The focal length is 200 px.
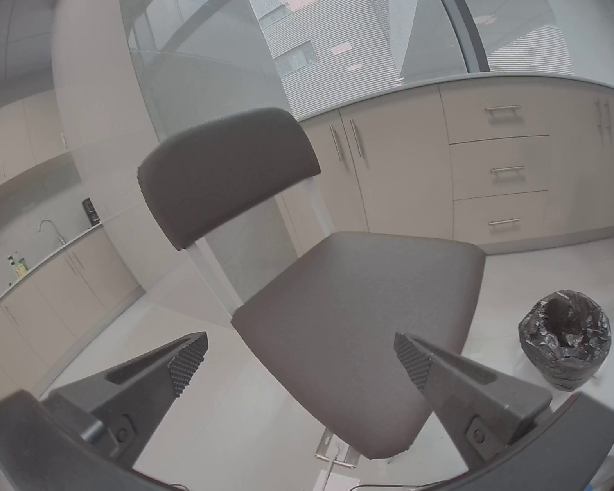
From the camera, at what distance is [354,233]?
0.513 meters

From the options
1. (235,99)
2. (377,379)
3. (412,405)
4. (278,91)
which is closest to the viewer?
(412,405)

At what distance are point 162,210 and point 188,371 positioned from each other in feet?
0.984

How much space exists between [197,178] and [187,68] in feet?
2.034

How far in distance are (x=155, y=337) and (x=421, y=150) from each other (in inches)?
67.39

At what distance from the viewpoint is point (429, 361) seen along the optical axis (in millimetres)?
66

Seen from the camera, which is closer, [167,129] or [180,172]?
[180,172]

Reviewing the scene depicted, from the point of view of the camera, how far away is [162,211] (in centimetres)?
28.3

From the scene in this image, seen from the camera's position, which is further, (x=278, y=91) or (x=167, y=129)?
(x=278, y=91)

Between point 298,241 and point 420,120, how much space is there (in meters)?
0.793

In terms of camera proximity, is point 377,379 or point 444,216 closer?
point 377,379

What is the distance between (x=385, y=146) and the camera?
695mm

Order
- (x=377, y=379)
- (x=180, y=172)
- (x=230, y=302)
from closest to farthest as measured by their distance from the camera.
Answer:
1. (x=377, y=379)
2. (x=180, y=172)
3. (x=230, y=302)

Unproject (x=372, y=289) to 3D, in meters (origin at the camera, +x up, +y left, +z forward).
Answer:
(-0.071, -0.106, 0.319)

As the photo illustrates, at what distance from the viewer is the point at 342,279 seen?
36.6cm

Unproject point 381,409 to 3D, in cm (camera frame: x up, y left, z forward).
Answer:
(-16.5, -7.6, 16.4)

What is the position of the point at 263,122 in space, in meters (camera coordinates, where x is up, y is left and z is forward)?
(0.265, 0.093, 0.388)

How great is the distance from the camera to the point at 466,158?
1.971 ft

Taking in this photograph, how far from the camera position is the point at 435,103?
21.37 inches

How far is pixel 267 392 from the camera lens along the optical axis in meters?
0.662

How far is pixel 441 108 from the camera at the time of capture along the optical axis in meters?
0.546

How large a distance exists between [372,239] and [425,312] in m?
0.233

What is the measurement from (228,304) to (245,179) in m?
0.253
